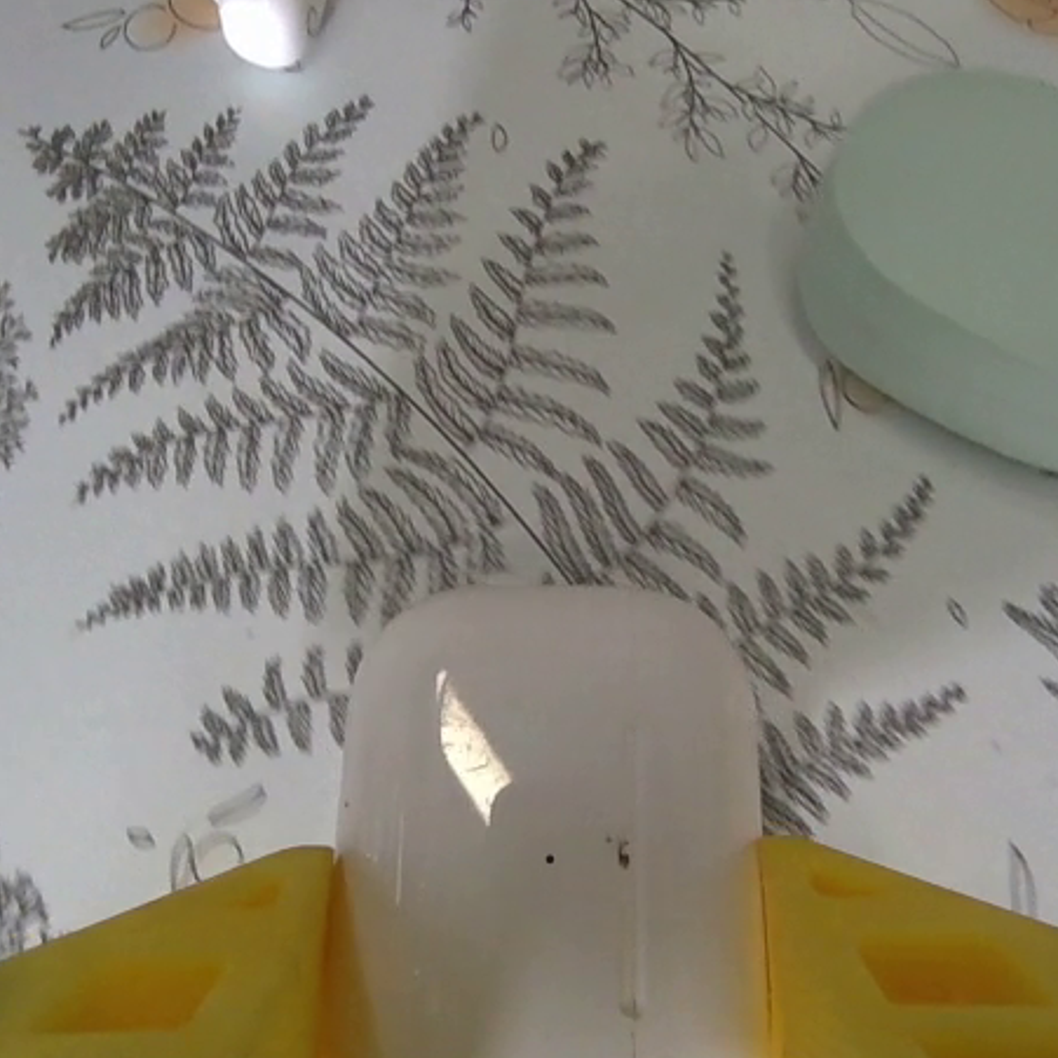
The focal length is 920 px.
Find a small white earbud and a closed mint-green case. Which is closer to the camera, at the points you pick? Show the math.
Small white earbud: pixel (273, 15), depth ≈ 14.1 cm
Closed mint-green case: pixel (1040, 263), depth ≈ 10.6 cm
Depths: 10.6 < 14.1
Closer to the camera: closed mint-green case
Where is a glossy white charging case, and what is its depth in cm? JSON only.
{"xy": [547, 780], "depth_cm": 8.2}
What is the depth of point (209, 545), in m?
0.12
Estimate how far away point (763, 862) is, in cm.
8.8
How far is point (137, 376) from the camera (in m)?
0.13
